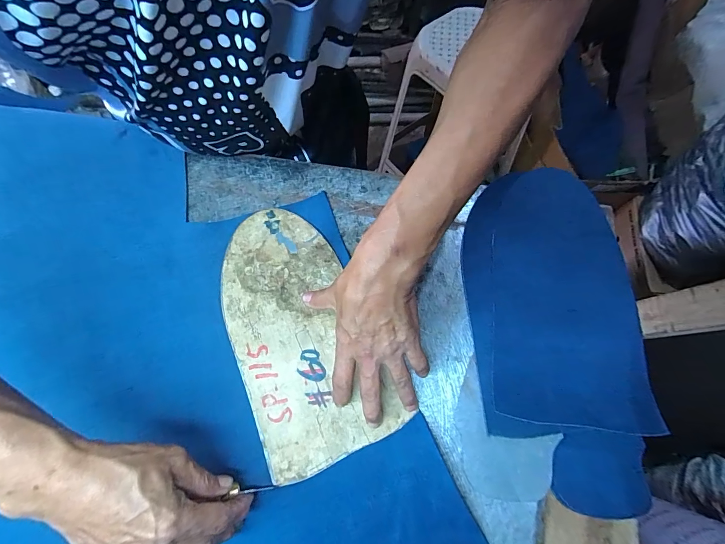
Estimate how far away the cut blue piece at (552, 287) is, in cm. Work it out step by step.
Edges: (533, 169), (581, 428)
Actual size ≈ 28.8 cm
Size in the image = √((581 − 533)² + (428 − 169)²) = 263 px
Focal length ≈ 350 px
Depth = focal length × actual size / size in the image = 350 × 28.8 / 263 = 38.3 cm
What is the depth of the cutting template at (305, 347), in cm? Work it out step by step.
Edges: (237, 225), (350, 454)
Actual size ≈ 28.1 cm
Size in the image = √((350 − 237)² + (454 − 225)²) = 255 px
Depth = focal length × actual size / size in the image = 350 × 28.1 / 255 = 38.6 cm
